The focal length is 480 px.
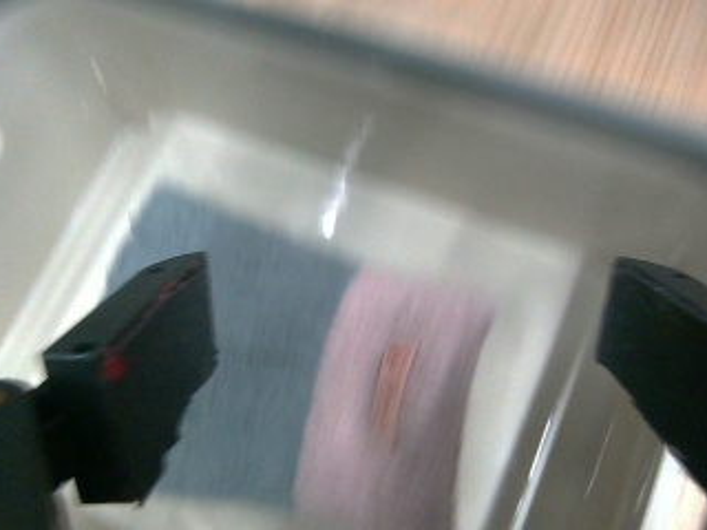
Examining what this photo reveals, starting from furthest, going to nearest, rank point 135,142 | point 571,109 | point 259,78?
point 135,142, point 259,78, point 571,109

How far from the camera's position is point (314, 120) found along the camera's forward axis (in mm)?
185

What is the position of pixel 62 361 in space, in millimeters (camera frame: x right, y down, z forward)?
(-38, 12, 62)

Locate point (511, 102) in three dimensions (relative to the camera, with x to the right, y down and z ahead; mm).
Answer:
(43, -44, 130)

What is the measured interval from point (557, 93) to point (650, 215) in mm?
54

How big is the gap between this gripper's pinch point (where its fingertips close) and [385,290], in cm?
8.5

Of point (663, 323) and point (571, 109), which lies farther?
point (571, 109)

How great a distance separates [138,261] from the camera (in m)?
0.202

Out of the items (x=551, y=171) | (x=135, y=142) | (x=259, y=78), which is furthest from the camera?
(x=135, y=142)

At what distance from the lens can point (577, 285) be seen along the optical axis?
0.619 ft

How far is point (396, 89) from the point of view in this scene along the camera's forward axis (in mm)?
145

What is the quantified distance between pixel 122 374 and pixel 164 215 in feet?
0.495

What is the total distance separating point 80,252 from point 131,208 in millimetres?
32

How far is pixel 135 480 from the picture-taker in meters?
0.070

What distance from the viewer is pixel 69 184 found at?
22.5cm

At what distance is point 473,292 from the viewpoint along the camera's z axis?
7.64 inches

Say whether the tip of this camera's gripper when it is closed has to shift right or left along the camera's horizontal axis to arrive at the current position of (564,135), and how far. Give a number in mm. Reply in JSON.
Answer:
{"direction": "right", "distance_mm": 47}

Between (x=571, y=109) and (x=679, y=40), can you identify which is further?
(x=679, y=40)

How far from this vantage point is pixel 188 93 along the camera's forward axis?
21.4cm

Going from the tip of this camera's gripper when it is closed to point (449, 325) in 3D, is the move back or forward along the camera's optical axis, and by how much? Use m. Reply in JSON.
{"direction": "forward", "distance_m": 0.077}

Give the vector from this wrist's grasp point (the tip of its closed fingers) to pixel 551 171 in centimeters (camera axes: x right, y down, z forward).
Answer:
(5.1, -3.7, 3.7)

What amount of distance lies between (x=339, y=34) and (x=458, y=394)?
13.2cm

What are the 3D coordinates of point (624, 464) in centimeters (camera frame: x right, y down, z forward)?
(9.9, 7.3, 17.2)

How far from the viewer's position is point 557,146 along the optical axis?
0.454 feet

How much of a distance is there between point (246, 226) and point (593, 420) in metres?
0.159

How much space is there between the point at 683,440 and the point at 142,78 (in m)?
0.231
